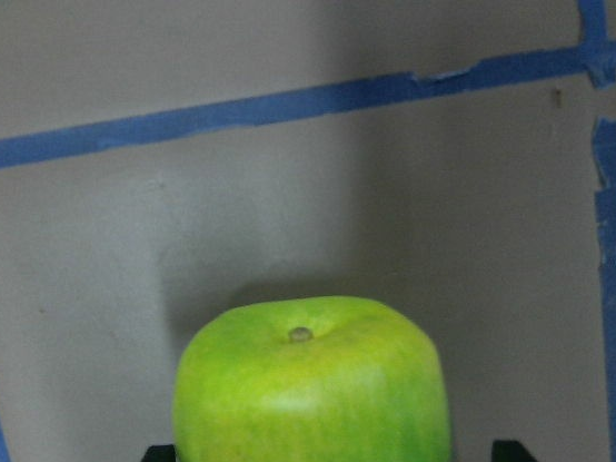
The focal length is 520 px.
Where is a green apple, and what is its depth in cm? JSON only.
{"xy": [311, 412], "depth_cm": 13.3}
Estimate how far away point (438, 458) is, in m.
0.151
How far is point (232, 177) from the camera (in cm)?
18.1
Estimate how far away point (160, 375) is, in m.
0.194
